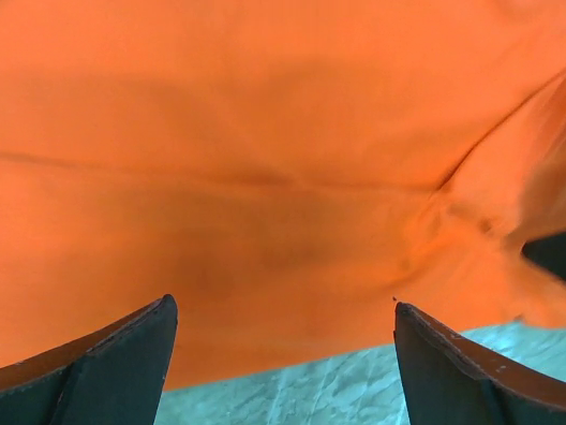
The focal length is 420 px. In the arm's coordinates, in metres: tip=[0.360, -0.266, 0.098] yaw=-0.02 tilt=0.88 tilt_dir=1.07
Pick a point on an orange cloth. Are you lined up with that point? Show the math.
Orange cloth: at (292, 165)
Where the gripper would land if lowered vertically: (212, 275)
Offset right in the image ≈ 0.046 m
Offset up in the image ≈ 0.059 m
Image right, in the arm's axes = (cos(yaw), sin(yaw)) = (cos(-0.02), sin(-0.02)) = (1.000, -0.020)
Image up, in the arm's axes = (-sin(yaw), cos(yaw)) = (0.020, 1.000)
Move = offset right × image right + offset up × image up = 0.046 × (1.000, -0.020) + 0.059 × (0.020, 1.000) = (0.047, 0.058) m
New position = tip + move = (0.360, -0.266) + (0.047, 0.058) = (0.407, -0.208) m
Length of the move = √(0.047² + 0.058²) = 0.075 m
Lined up (within 0.02 m)? 0.075 ≥ 0.02, so no
